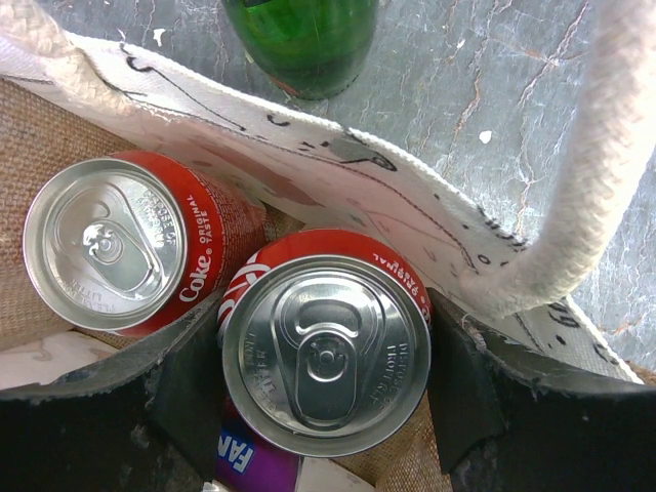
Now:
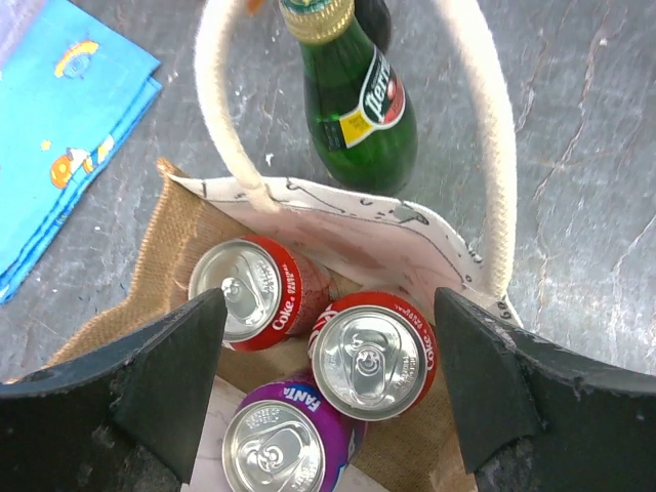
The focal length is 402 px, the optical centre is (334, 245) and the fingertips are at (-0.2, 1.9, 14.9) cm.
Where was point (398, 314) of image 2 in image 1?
[379, 269]
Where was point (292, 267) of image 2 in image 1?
[204, 199]
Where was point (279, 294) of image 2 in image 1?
[184, 246]
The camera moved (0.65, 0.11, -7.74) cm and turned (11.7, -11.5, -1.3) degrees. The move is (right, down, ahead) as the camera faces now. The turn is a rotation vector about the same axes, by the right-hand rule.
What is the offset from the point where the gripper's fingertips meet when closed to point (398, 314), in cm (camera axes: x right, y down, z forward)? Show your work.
In image 1: (379, 269)
Lens distortion: small
Corrected for the turn = (379, 269) rotated by (-11.7, 11.5, 1.3) degrees = (466, 359)
Parallax in x = 466 - 398 = 68 px
Pixels from centre = 466 - 334 = 132 px
Depth = (focal length · move right - pixels from centre · move ahead) / parallax = (402 · 0.65 - 132 · (-7.74)) / 68 = (261.3 - (-1021.68)) / 68 = 1282.98 / 68 = 18.9 cm
Right of the camera = (x - centre x) · depth / focal length = (398 - 334) · 18.9 / 402 = 3.0 cm
Down from the camera = (y - centre y) · depth / focal length = (314 - 245) · 18.9 / 402 = 3.2 cm
From the fingertips = (right, down, depth) - fingertips = (3.0, 3.2, 18.9) - (-0.2, 1.9, 14.9) = (3.2, 1.3, 4.0) cm
Between the fingers? no
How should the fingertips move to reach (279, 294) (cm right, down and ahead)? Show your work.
In image 1: (184, 246)
Lens distortion: small
Corrected for the turn = (184, 246) rotated by (-11.7, 11.5, 1.3) degrees = (268, 325)
Parallax in y = 325 - 294 = 31 px
Pixels from centre = 325 - 245 = 80 px
Depth = (focal length · move down - pixels from centre · move ahead) / parallax = (402 · 0.11 - 80 · (-7.74)) / 31 = (44.22 - (-619.2)) / 31 = 663.42 / 31 = 21.4 cm
Right of the camera = (x - centre x) · depth / focal length = (279 - 334) · 21.4 / 402 = -2.9 cm
Down from the camera = (y - centre y) · depth / focal length = (294 - 245) · 21.4 / 402 = 2.6 cm
From the fingertips = (right, down, depth) - fingertips = (-2.9, 2.6, 21.4) - (-0.2, 1.9, 14.9) = (-2.7, 0.7, 6.5) cm
Between the fingers? no
